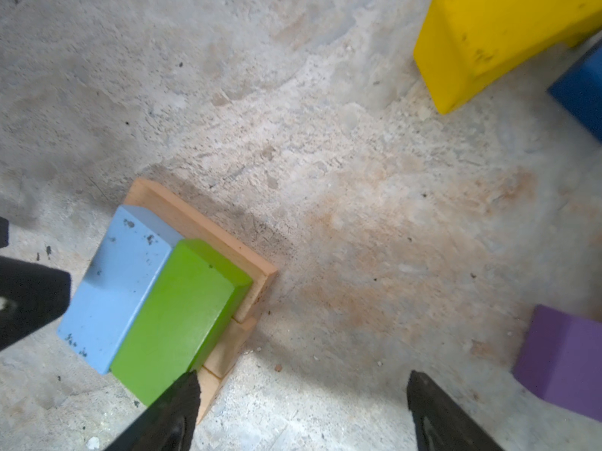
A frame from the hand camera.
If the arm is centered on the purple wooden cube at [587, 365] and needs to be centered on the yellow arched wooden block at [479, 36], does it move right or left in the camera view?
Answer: left
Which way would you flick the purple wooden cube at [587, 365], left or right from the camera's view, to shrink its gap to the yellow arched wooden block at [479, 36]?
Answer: left
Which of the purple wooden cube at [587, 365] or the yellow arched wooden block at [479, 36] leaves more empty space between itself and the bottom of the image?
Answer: the yellow arched wooden block
